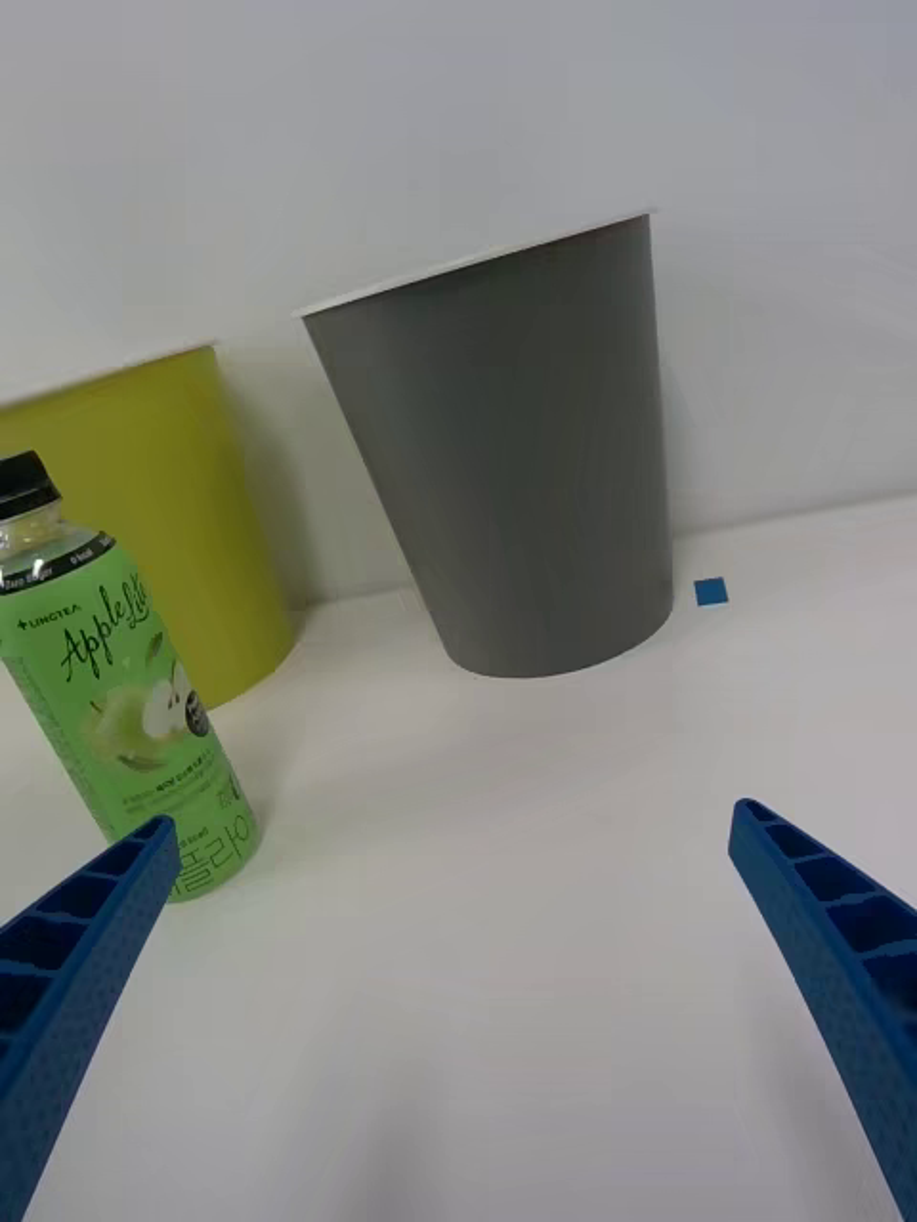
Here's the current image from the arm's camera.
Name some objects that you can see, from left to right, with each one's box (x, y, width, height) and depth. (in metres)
green bottle: [0, 451, 258, 448], 0.292 m
yellow bin: [0, 348, 292, 358], 0.457 m
gray bin: [304, 216, 368, 462], 0.372 m
small blue square: [693, 577, 35, 30], 0.486 m

